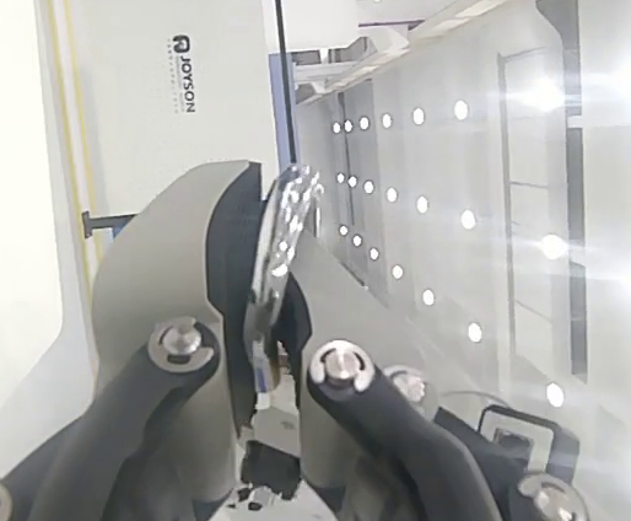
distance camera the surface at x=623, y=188 Approximately 16.4 ft.
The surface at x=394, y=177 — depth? Approximately 26.4 ft.
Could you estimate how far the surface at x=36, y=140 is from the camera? Approximately 2.0 ft.
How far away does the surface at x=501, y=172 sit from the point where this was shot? Approximately 20.5 ft.
